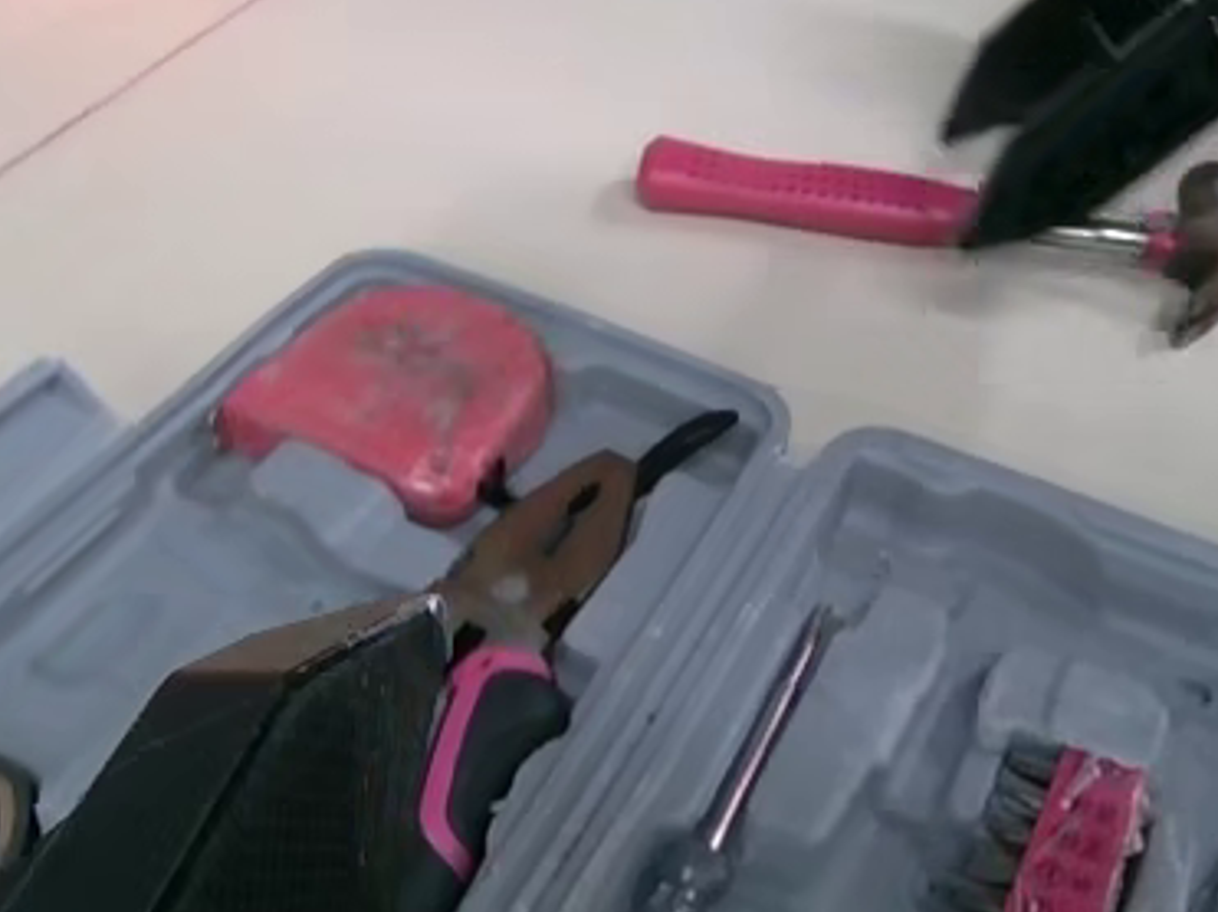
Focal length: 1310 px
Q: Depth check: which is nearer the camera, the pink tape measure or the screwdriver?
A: the screwdriver
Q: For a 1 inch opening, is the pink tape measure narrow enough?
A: no
